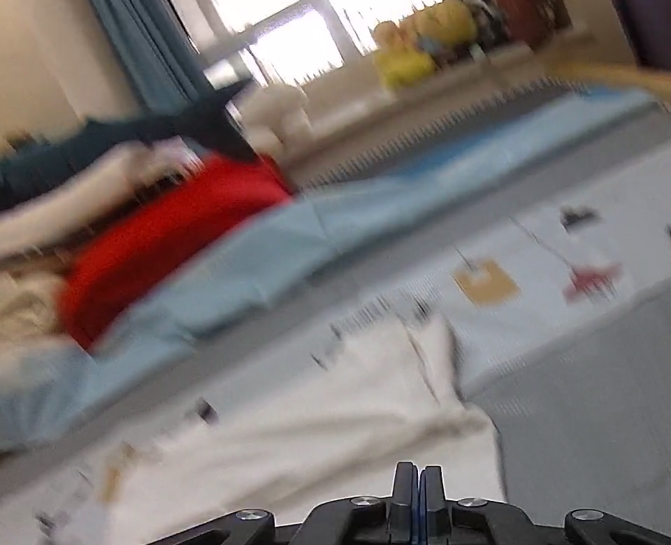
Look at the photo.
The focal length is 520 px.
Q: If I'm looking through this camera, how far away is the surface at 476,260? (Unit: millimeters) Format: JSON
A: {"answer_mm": 714}
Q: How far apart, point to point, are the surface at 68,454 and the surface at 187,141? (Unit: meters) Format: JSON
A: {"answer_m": 0.752}
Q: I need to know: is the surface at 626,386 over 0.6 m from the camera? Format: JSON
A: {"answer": false}
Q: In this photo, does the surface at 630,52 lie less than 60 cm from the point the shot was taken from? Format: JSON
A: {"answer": false}
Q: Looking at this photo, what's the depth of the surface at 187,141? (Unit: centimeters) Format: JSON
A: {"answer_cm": 122.2}
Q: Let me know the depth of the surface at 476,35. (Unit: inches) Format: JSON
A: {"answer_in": 59.1}
